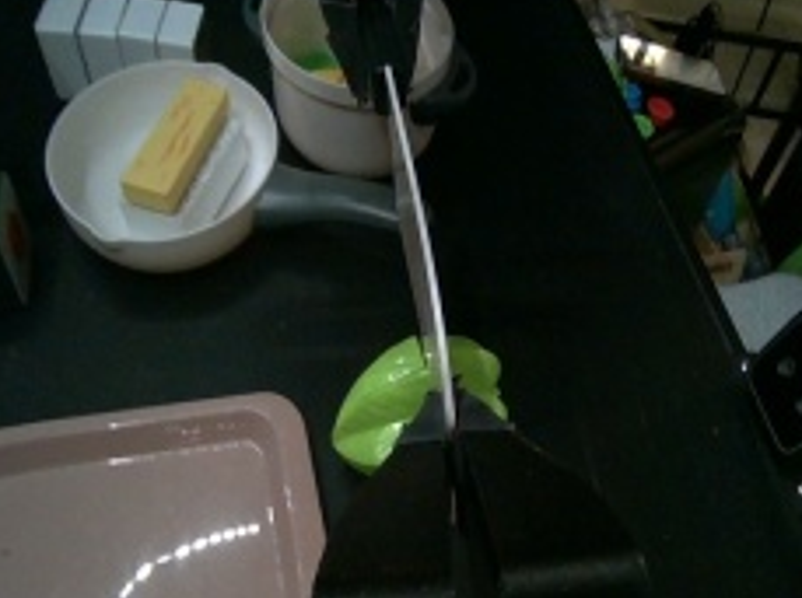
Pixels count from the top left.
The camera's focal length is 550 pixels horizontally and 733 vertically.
The straight-line distance between the pot near (x=344, y=110) and the yellow block near (x=176, y=145) is 0.089 m.
Lengthwise, the yellow block comes in at around 0.074 m.
